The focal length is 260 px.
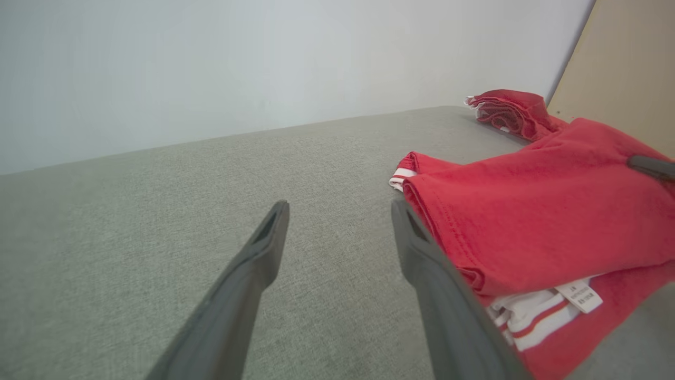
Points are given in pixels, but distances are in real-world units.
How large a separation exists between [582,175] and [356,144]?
0.238 m

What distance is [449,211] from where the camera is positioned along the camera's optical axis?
216 millimetres

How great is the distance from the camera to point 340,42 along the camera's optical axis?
1.758ft

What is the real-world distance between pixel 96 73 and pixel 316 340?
0.513 metres

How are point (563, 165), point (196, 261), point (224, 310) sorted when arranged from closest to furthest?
point (224, 310), point (196, 261), point (563, 165)

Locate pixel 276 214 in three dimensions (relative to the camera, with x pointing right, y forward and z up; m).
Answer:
(-0.023, 0.094, -0.005)

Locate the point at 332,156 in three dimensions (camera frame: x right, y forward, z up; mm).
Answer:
(-8, 310, 55)

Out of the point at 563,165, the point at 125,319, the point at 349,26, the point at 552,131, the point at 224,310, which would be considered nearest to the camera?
the point at 224,310

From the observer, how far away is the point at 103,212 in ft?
0.673

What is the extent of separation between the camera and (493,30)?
0.726 m

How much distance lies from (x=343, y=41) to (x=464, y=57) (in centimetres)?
40.7

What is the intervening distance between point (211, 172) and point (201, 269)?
12.8 cm

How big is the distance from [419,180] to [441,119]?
1.004ft

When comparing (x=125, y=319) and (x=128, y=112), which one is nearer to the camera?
(x=125, y=319)

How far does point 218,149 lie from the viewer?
0.314 meters

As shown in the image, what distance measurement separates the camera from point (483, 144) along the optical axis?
0.386 meters

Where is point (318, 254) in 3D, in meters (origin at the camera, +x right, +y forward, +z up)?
(-0.015, 0.189, -0.039)

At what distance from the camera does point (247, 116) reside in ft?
1.715

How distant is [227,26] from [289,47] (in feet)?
0.383

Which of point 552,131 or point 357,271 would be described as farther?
point 552,131

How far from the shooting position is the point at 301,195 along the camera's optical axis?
24.1 centimetres

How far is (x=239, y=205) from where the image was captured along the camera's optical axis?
0.731ft

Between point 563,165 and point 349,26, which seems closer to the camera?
point 563,165
